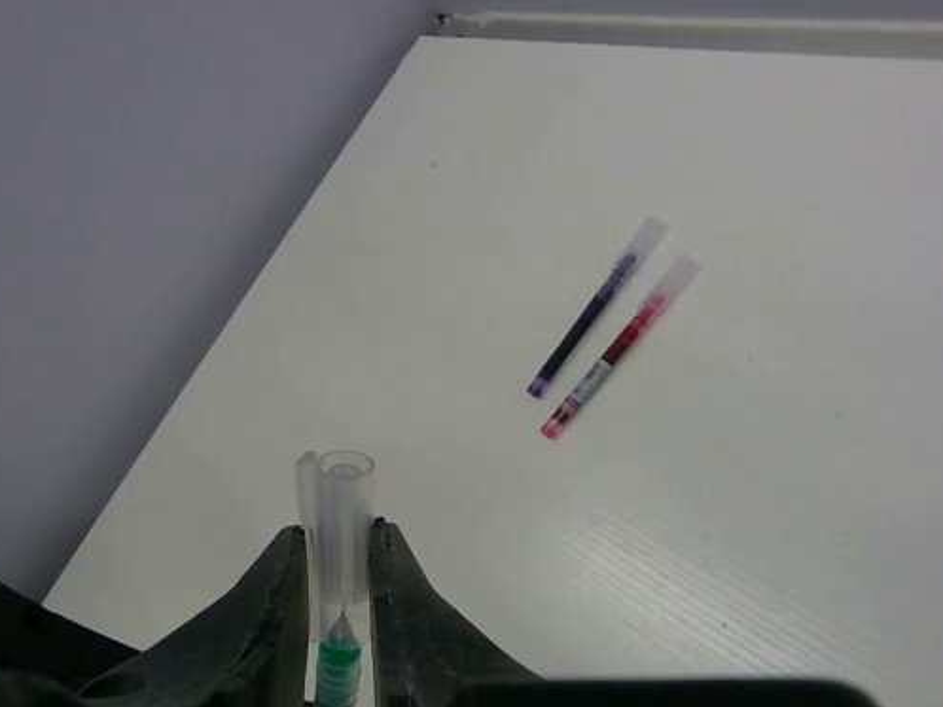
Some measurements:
> Give the lateral move that would center the gripper on the pen near (678, 275). Give it in cm. Roughly is fine.
right by 20 cm
> What's the z-distance of the pen near (678, 275) from the camera (cm)? Roughly is fine.
46 cm
